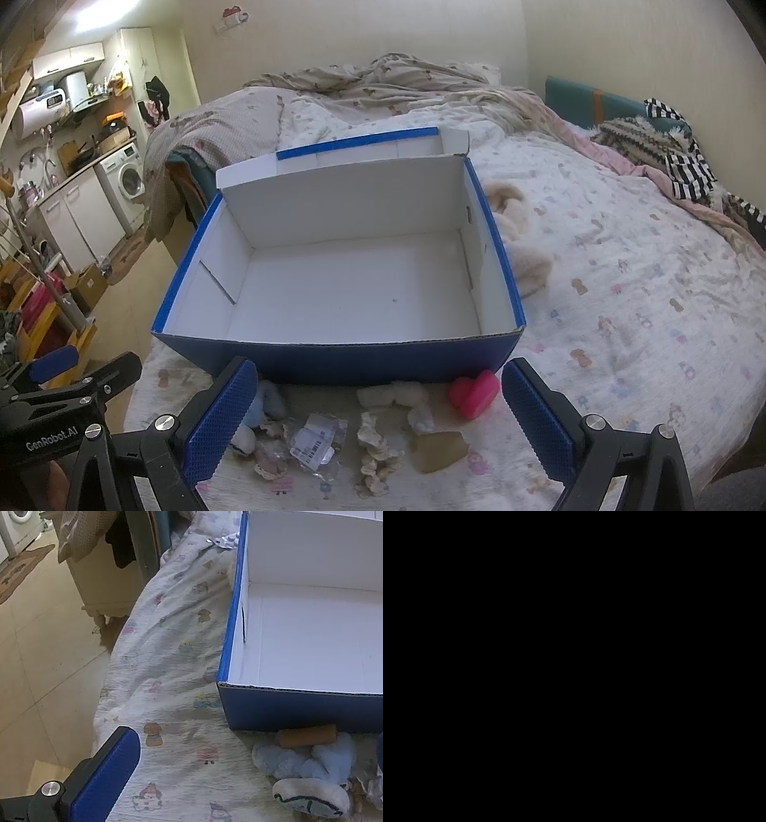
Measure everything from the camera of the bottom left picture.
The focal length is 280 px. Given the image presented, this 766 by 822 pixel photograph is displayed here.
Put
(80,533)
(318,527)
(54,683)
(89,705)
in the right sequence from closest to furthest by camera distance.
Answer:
(318,527), (80,533), (89,705), (54,683)

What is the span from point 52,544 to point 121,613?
67.22 inches

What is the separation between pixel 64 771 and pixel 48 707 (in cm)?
43.8

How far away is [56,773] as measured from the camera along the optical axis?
0.66 metres

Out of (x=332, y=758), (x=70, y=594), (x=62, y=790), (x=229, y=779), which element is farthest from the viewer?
(x=70, y=594)

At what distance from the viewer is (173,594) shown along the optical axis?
1.482ft

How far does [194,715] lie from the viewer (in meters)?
0.31

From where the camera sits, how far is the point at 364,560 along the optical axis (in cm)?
30.9

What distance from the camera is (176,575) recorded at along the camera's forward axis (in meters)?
0.48

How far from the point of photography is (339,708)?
196 millimetres

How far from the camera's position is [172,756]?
28.9cm

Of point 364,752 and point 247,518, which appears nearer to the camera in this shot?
point 364,752

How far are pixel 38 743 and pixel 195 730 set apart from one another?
0.89m

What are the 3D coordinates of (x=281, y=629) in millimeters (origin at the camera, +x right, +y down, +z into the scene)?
(115, -48, 351)

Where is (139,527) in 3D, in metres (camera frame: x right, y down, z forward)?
(-0.129, -0.302, 0.576)

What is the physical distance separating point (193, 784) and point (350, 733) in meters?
0.17

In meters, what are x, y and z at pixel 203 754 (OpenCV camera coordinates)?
(0.009, 0.092, 0.286)

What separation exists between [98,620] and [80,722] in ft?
1.50

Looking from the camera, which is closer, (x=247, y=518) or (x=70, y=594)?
(x=247, y=518)

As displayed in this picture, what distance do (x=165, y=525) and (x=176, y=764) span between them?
20.34 inches

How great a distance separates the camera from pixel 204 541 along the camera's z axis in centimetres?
55.9

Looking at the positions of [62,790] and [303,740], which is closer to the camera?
[62,790]

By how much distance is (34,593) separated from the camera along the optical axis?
1639 mm
